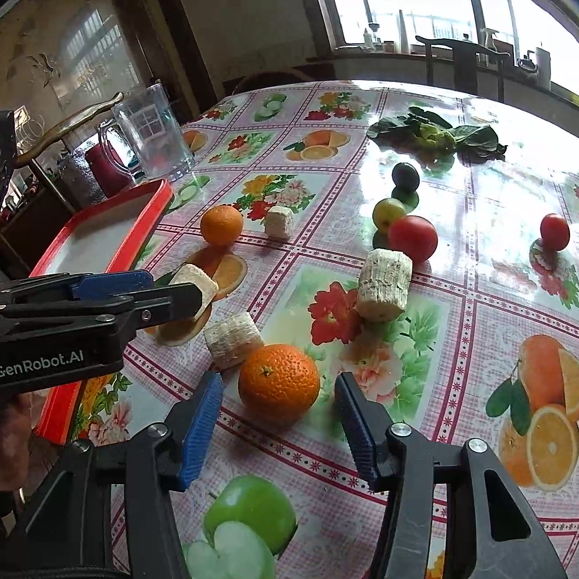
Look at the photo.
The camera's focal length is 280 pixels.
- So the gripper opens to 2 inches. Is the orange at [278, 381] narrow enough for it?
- yes
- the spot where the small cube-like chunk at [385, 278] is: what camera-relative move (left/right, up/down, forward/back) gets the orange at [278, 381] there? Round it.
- 2 inches to the right, then 2 inches up, then 1 inch forward
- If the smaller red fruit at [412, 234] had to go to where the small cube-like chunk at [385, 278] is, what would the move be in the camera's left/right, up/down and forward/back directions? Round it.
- 1 inch to the left, then 1 inch down, then 1 inch back
